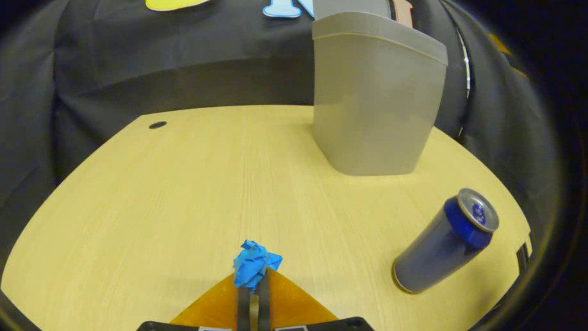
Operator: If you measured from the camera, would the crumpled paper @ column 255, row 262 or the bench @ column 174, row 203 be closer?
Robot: crumpled paper
